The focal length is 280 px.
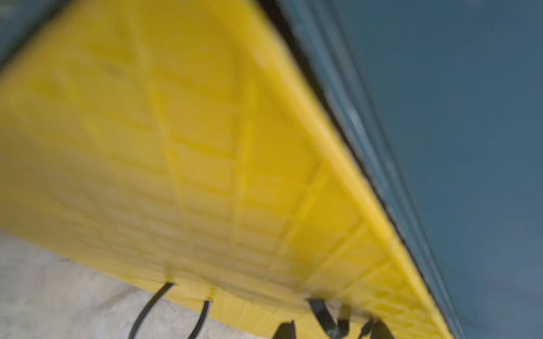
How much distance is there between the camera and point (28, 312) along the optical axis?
130 millimetres

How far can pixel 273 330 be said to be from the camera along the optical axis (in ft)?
0.540

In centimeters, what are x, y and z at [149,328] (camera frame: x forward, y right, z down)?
(16.2, -6.2, 7.9)

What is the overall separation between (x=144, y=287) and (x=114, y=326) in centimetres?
1.9

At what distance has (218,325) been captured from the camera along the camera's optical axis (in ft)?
0.638

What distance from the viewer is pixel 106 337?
14.8 centimetres

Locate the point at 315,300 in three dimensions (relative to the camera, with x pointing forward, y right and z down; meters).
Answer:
(0.094, 0.016, 0.042)

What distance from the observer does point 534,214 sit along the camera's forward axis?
4.0 centimetres

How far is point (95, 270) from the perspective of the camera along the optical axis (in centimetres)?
14.7

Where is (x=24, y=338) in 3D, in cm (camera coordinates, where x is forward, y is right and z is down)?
(12.8, -9.3, 6.1)

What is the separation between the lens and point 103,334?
0.483ft

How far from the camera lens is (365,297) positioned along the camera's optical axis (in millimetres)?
82

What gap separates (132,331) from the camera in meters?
0.145
